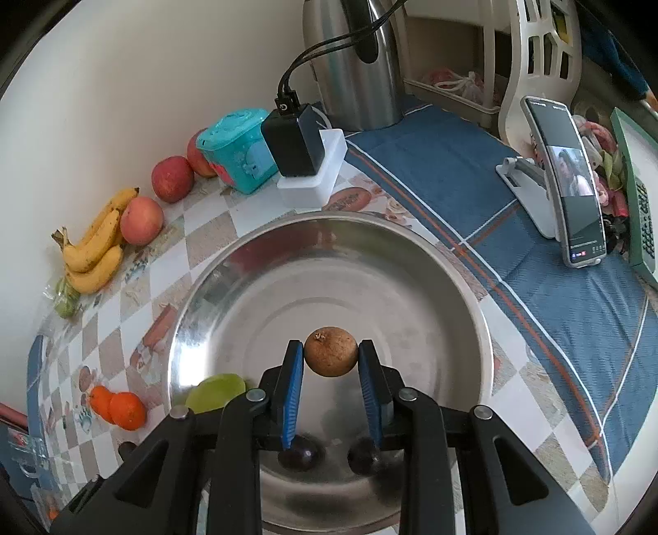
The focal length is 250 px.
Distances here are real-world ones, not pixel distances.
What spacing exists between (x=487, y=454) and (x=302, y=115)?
0.242 metres

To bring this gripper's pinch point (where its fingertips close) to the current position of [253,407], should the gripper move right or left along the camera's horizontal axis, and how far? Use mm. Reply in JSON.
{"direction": "left", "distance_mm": 25}

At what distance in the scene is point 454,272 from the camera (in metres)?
0.147

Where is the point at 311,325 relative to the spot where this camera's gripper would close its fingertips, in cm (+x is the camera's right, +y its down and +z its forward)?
(-1.4, -0.4, 6.2)

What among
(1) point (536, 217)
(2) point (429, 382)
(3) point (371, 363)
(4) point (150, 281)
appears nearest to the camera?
(3) point (371, 363)

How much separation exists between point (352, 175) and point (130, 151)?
39.0cm

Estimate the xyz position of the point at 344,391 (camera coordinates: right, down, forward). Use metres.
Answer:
(0.011, 0.074, 0.162)

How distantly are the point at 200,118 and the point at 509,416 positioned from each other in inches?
21.57

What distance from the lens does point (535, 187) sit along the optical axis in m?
0.198

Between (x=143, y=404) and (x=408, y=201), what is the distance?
33.9 cm

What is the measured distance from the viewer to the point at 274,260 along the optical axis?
213mm

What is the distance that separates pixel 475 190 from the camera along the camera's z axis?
0.217 meters

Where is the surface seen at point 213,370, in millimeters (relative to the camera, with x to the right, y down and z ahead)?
(-96, 73, 187)

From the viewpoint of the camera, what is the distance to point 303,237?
8.10 inches

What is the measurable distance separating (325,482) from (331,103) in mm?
421

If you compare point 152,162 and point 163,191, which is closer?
point 163,191

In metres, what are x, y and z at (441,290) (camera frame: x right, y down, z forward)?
(0.075, 0.005, 0.156)

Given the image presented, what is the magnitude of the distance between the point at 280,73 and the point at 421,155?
0.301 metres

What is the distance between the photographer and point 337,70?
0.248m

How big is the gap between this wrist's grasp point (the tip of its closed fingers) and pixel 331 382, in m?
0.050

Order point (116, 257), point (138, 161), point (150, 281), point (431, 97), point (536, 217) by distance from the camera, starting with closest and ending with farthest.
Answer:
point (536, 217) → point (150, 281) → point (116, 257) → point (138, 161) → point (431, 97)

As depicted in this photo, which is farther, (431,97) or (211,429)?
(431,97)

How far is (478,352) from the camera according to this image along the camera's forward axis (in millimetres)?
123

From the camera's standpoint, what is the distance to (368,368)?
0.314 ft

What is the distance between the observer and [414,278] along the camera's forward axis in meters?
0.174

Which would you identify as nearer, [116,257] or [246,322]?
[246,322]

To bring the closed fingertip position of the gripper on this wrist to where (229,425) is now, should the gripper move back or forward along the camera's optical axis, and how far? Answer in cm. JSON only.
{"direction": "back", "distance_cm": 6.6}
